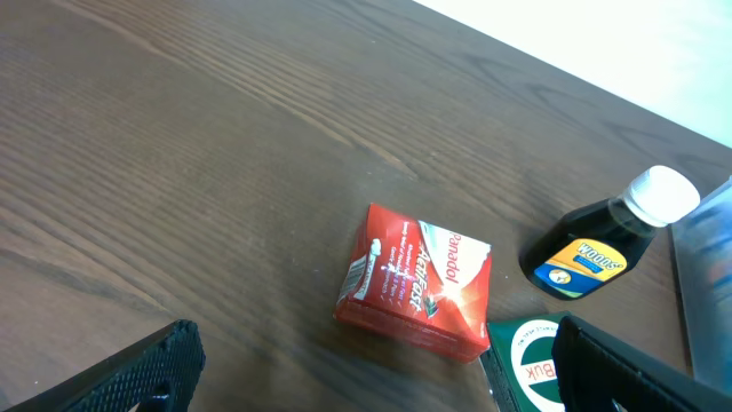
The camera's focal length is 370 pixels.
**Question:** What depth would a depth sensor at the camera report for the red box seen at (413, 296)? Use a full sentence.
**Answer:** From the look of it, the red box is 0.205 m from the camera.

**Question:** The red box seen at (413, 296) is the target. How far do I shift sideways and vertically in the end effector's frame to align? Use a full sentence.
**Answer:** To center the red box seen at (413, 296) on the tool axis, the gripper moves 0.025 m right and 0.063 m down.

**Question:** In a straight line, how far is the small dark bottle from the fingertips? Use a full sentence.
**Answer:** Measured at the fingertips, my distance to the small dark bottle is 0.196 m.

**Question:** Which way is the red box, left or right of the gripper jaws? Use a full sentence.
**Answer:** Compared with the jaws, the red box is off to the right.

